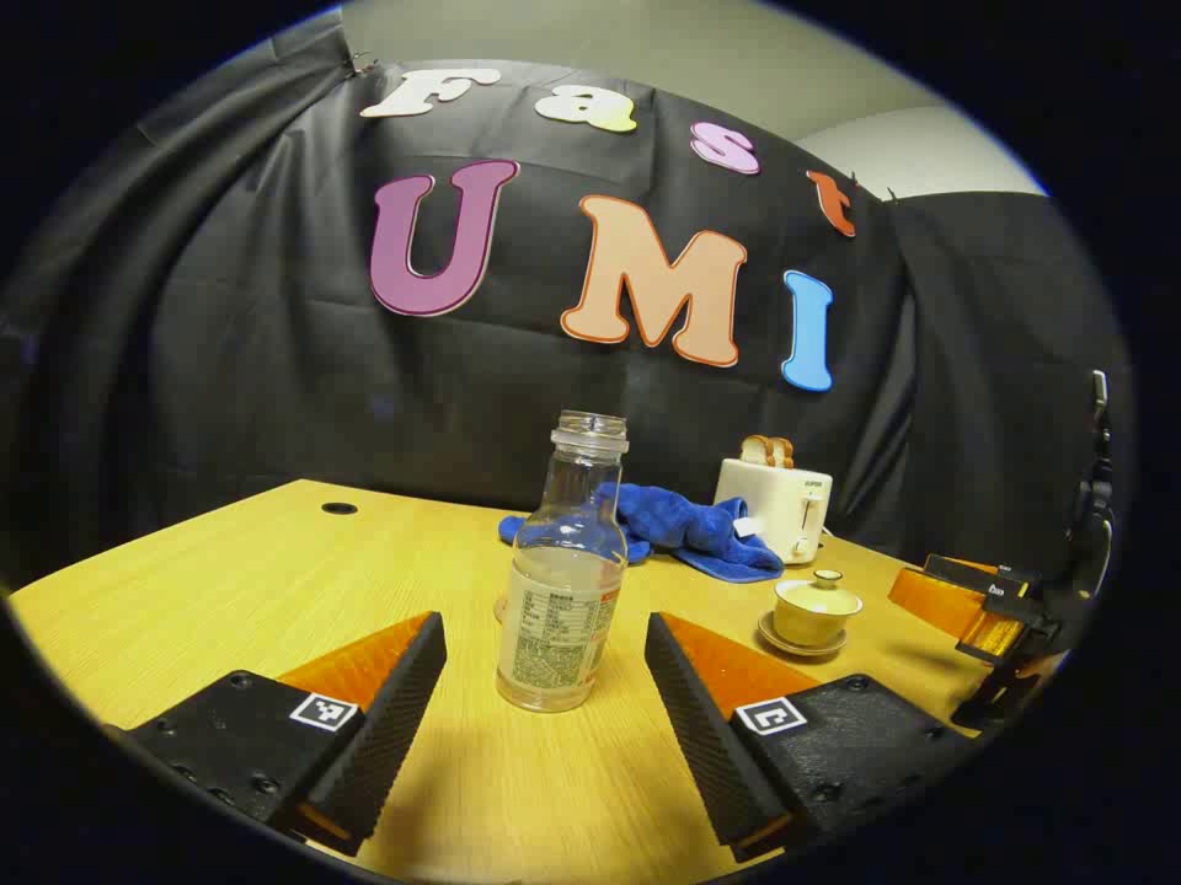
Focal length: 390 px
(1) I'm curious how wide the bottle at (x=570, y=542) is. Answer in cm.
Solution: 5.1 cm, roughly.
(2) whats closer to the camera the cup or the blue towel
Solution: The cup is the nearer one.
